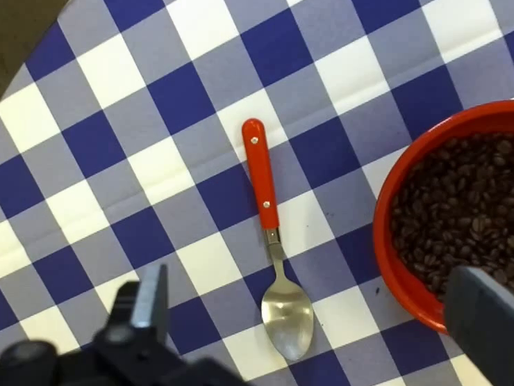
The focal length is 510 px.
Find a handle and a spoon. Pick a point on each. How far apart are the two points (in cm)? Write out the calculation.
Handle: pixel (253, 126), depth ≈ 38.4 cm
Spoon: pixel (287, 309), depth ≈ 41.4 cm
Offset in the image plane ≈ 14.6 cm
Depth offset = 41.4 - 38.4 = 3.0 cm
Straight-line distance = √(offset in the image plane² + depth offset²) = √(14.6² + 3.0²) = 14.9 cm
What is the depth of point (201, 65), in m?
0.388
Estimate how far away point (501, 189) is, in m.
0.363
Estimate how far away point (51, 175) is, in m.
0.426
